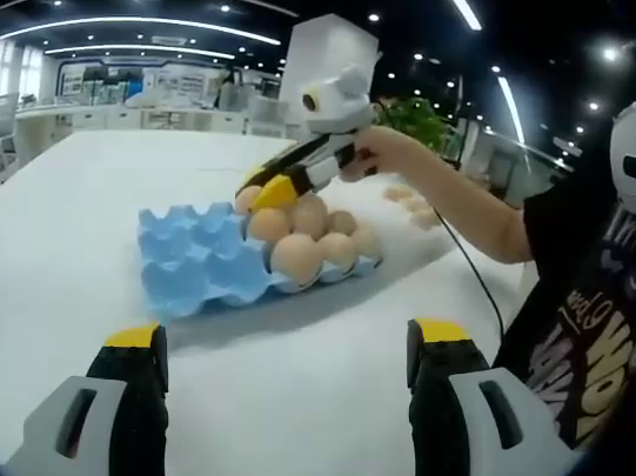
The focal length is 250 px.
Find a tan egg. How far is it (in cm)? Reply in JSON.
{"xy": [336, 246], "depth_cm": 21.1}
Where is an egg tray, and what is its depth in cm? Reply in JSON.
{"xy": [200, 261], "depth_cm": 17.7}
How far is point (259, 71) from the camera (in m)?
4.288
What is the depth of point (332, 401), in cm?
12.2
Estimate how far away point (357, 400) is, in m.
0.124
